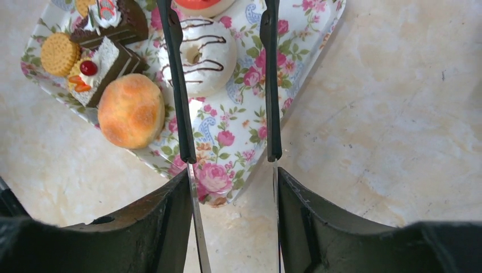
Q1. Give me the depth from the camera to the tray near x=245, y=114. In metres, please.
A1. 0.218 m.

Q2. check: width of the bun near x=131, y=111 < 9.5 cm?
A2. Yes.

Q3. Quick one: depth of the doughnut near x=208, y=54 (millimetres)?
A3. 196 mm.

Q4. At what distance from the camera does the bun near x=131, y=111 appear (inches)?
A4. 8.2 in.

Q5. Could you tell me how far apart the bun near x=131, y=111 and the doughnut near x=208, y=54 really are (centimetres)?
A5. 8.0 cm.

